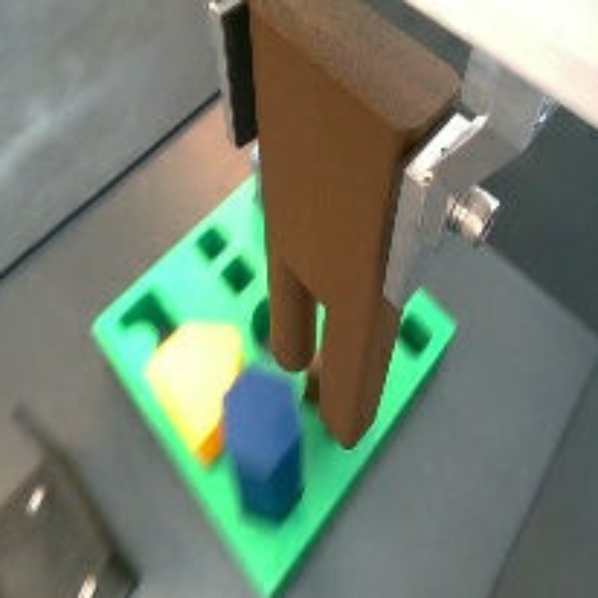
Q: What's the distance from my viewpoint to the board at (137, 329)? Tell me briefly.
A: Maybe 40 cm.
Q: the spot at (576, 120) further than 69 cm from cam
Reply YES or NO.
A: NO
Q: the depth at the spot at (343, 198)? Tell me briefly.
A: The camera is 13 cm from the spot at (343, 198).
Q: Checking: how far is the spot at (419, 88) from my camera right now? Tell me briefly.
A: 11 cm.
Q: Relative to the camera, is the spot at (123, 413) nearer than the spot at (134, 164)? Reply YES or NO.
A: YES
Q: Say which is more distant from the camera: the spot at (111, 515) or the spot at (274, 33). Tell me briefly.
A: The spot at (111, 515), by depth.
